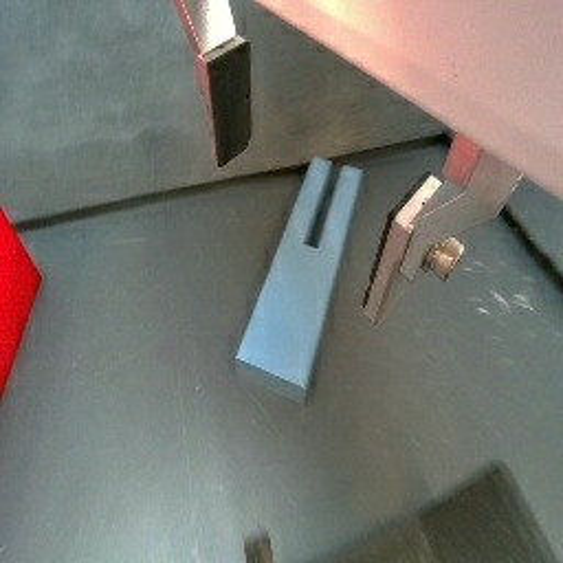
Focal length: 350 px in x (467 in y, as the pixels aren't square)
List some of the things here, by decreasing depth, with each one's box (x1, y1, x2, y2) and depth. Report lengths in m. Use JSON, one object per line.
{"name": "blue forked block", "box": [235, 158, 363, 402], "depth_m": 0.190}
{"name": "dark gray block", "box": [328, 464, 556, 563], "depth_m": 0.136}

